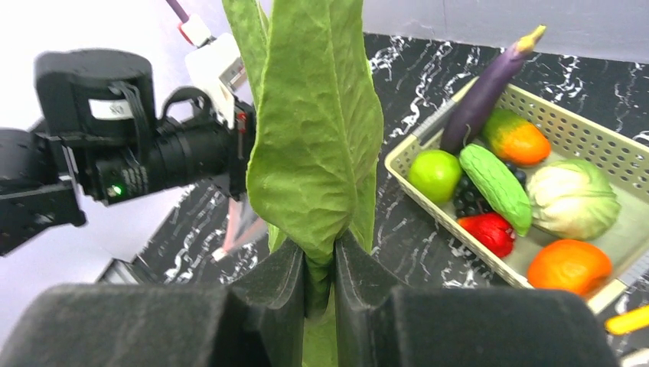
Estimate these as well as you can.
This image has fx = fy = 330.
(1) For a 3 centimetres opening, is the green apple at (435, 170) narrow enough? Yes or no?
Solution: No
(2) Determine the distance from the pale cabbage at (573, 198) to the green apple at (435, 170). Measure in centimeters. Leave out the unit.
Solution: 15.7
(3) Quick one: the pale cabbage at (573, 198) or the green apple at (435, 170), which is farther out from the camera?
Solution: green apple
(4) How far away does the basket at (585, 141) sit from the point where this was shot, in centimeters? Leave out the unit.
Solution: 40.6
